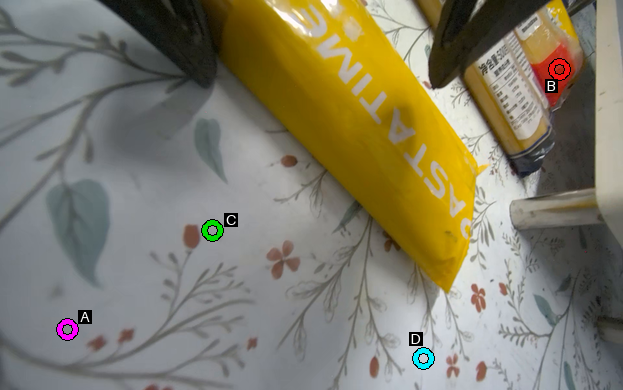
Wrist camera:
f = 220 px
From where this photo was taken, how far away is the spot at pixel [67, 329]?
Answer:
62 mm
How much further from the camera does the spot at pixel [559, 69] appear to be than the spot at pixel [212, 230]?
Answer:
149 mm
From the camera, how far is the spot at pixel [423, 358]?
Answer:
114 mm
